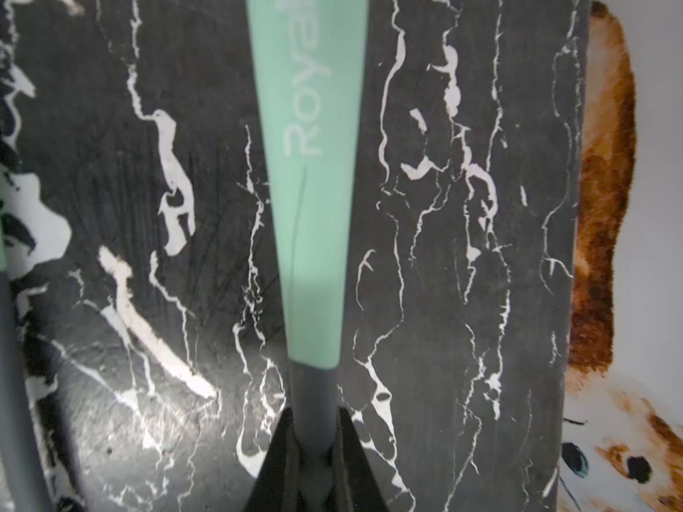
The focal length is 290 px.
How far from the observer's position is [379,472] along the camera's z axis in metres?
0.151

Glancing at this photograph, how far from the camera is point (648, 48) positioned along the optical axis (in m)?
0.182

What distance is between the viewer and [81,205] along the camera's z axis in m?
0.099

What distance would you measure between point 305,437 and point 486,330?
0.127m

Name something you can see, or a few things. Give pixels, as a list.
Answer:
- smooth mint-handled spatula (310, 221)

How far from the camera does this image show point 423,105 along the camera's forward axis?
0.442ft

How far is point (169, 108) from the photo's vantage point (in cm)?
10.4

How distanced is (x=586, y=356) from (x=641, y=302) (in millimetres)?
51

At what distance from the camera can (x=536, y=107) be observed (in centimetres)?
15.3

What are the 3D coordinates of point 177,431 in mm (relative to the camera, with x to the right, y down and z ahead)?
(-72, 71, 118)

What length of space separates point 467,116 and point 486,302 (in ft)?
0.287

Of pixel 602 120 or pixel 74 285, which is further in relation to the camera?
pixel 602 120

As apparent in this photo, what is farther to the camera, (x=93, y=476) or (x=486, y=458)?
(x=486, y=458)

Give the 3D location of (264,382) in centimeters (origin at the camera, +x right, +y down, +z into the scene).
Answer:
(-3.6, 5.4, 12.7)

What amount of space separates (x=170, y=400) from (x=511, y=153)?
193 mm

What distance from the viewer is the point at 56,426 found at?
10.4cm

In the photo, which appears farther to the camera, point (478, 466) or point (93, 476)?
point (478, 466)

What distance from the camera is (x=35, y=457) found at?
95 mm
